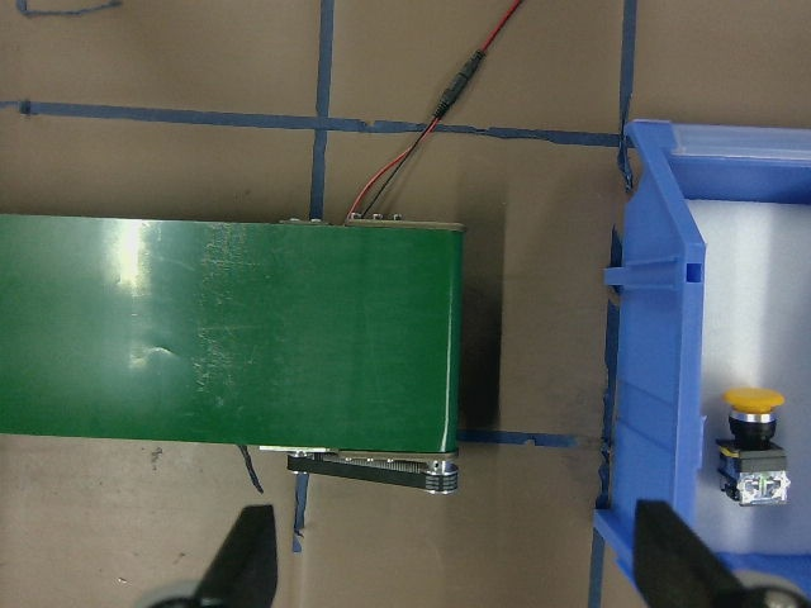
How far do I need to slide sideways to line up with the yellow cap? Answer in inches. 8.7 inches to the right.
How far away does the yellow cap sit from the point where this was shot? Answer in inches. Roughly 16.0 inches.
